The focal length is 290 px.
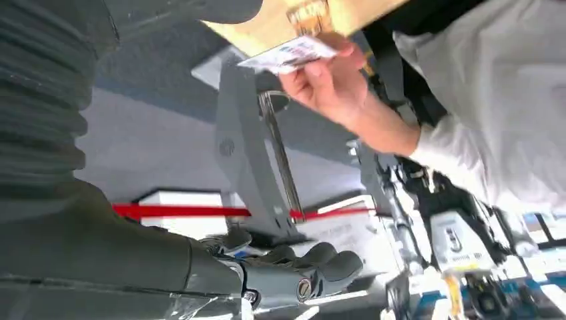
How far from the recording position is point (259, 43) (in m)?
0.43

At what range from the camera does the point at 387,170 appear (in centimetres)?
203.8

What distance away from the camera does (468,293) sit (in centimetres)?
170.7
